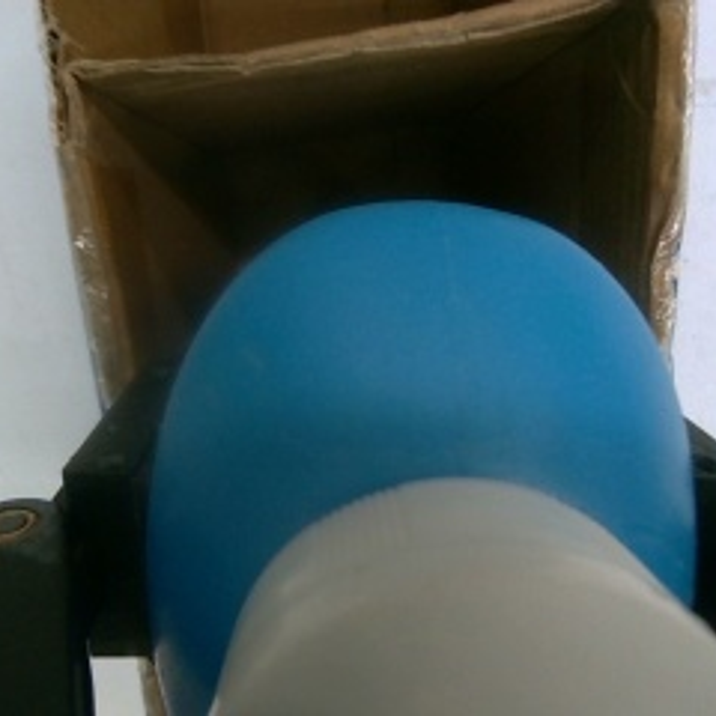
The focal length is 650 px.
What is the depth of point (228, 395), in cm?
7.4
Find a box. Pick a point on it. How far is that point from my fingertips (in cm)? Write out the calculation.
Where the fingertips would meet: pixel (372, 397), depth ≈ 11.2 cm
Box: pixel (204, 96), depth ≈ 12.2 cm
Ahead = object depth - fingertip depth = 12.2 - 11.2 = 1.0 cm
Right of the fingertips ≈ -3.1 cm
Down from the fingertips ≈ -5.6 cm
Straight-line distance = √(ahead² + right² + down²) = √(1.0² + (-3.1)² + (-5.6)²) = 6.5 cm
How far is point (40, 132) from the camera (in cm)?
26.8
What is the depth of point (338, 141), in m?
0.253
